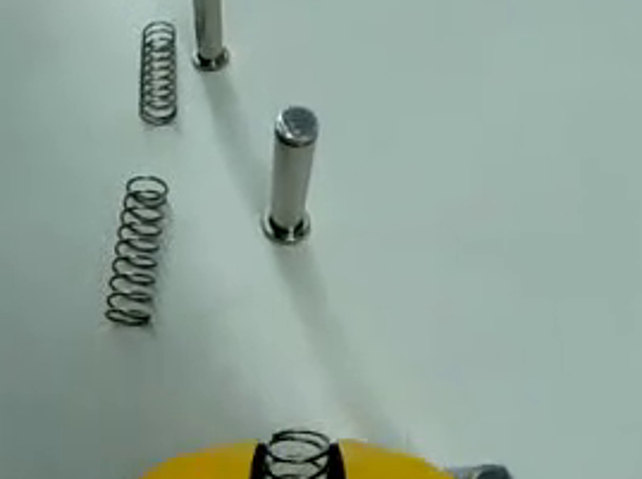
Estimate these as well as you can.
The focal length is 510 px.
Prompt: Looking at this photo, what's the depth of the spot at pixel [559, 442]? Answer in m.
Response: 0.155

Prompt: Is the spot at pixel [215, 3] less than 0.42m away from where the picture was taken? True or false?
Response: true

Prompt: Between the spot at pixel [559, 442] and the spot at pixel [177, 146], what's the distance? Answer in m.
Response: 0.183

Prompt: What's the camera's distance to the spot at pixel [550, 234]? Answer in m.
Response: 0.193

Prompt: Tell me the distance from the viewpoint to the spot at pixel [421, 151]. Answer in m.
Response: 0.204

